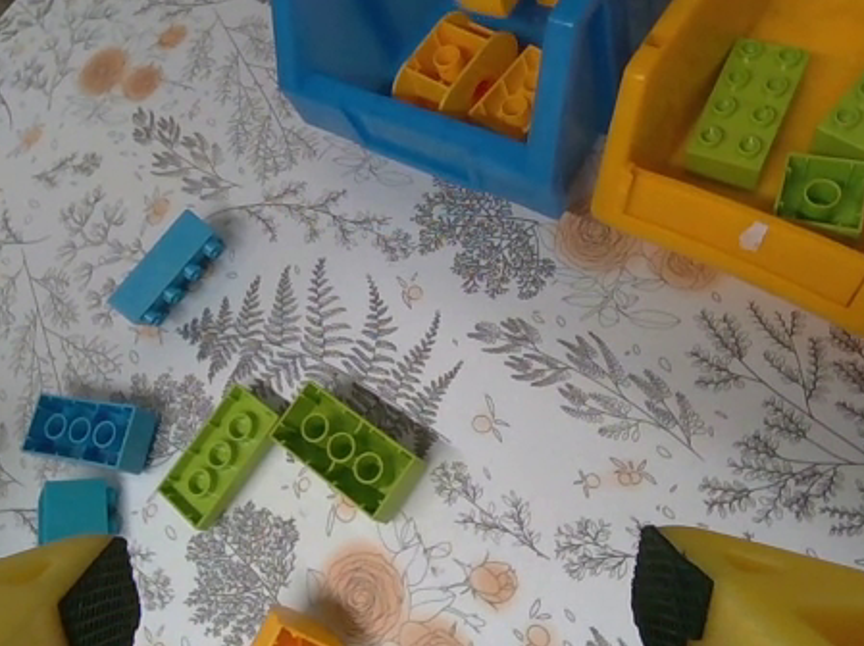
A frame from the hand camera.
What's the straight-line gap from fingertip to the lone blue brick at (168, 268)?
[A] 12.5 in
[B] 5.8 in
[A] 12.5 in
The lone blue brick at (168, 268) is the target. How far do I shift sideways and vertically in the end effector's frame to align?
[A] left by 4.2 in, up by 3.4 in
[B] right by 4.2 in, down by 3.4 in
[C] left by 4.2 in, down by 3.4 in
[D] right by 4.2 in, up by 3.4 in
[C] left by 4.2 in, down by 3.4 in
